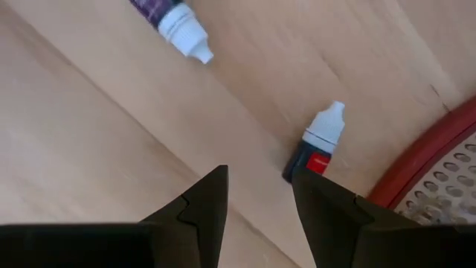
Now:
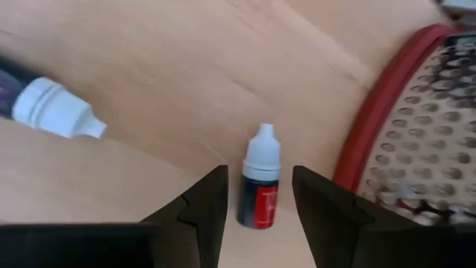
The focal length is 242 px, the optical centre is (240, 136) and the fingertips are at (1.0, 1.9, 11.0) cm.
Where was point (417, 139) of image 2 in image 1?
out of view
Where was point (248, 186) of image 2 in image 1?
[304, 148]
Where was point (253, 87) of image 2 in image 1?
[339, 68]
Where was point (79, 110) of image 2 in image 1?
[199, 37]
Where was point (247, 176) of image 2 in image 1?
[305, 140]
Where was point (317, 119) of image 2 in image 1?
[386, 118]
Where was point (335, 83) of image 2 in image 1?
[417, 89]
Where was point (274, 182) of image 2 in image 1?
[328, 154]
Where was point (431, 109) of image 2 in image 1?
out of view
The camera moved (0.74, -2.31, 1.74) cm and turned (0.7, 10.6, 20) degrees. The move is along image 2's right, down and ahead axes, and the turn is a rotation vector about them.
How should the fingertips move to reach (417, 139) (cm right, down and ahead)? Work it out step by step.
In image 1: out of view, so can't triangulate
Depth: about 12.3 cm
Right of the camera: about 9.2 cm
Down from the camera: about 0.2 cm
Offset = (right, down, depth) - fingertips = (9.2, 0.2, 12.3) - (1.0, 1.9, 11.0) = (8.2, -1.7, 1.3) cm
Between the fingers? no
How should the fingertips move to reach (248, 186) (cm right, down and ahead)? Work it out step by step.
In image 1: (304, 148)
Lens distortion: small
Corrected for the turn = (304, 148) rotated by (-0.7, -10.6, -20) degrees = (259, 136)
Disparity in y = 136 - 186 = -50 px
Pixels from centre = 136 - 136 = 0 px
Depth = (focal length * move down - pixels from centre * move ahead) / disparity = (242 * (-2.31) - 0 * 1.74) / (-50) = (-559.02 - 0) / (-50) = -559.02 / (-50) = 11.2 cm
Right of the camera = (x - centre x) * depth / focal length = (248 - 240) * 11.2 / 242 = 0.4 cm
Down from the camera = (y - centre y) * depth / focal length = (186 - 136) * 11.2 / 242 = 2.3 cm
Offset = (right, down, depth) - fingertips = (0.4, 2.3, 11.2) - (1.0, 1.9, 11.0) = (-0.6, 0.4, 0.2) cm
Between the fingers? yes
